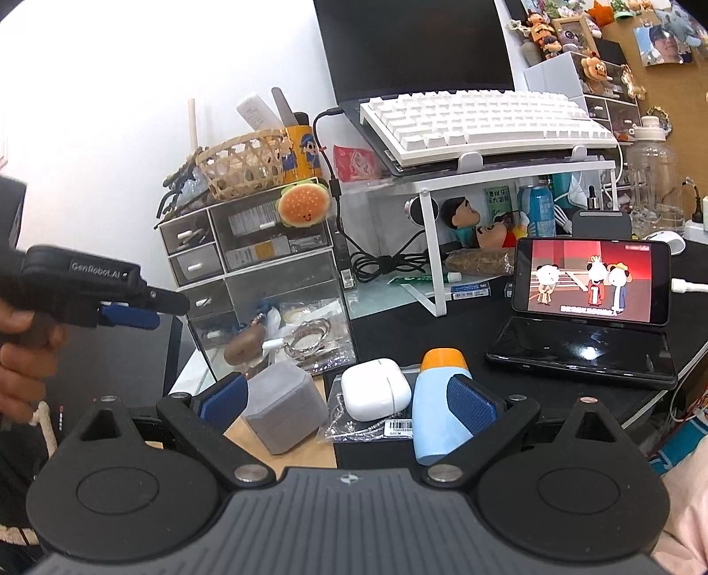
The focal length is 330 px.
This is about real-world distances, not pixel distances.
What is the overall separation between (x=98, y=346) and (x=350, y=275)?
458 mm

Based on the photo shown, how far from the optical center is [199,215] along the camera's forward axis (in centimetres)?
36.7

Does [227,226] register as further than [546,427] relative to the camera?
Yes

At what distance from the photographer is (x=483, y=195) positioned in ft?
1.786

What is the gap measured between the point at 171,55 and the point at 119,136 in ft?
0.579

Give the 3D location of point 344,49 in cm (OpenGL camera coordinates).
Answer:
(-1.1, 37.8, -39.1)

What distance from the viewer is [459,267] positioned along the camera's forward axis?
45.1cm

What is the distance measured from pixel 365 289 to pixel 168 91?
49.5cm

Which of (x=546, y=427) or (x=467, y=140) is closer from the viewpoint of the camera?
(x=546, y=427)

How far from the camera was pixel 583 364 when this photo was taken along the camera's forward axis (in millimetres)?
184

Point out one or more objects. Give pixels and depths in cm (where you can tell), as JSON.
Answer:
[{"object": "white stand", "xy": [487, 177], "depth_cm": 30.2}, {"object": "bagged chain", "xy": [359, 427]}, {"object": "grey box", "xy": [283, 409], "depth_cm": 19.5}, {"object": "white earbud case", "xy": [376, 394], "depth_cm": 20.1}, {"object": "drawer", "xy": [283, 319]}, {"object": "lit phone", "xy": [591, 281], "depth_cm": 22.9}]

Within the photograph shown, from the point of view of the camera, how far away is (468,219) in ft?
1.664

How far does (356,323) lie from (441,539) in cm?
34.3

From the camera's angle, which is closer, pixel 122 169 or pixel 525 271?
pixel 525 271

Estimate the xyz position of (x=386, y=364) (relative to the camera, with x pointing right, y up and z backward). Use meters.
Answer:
(0.025, -0.046, -0.229)

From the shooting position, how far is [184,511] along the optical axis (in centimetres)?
4.1

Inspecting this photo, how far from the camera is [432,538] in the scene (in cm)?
3.9

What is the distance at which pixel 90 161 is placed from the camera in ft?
1.403
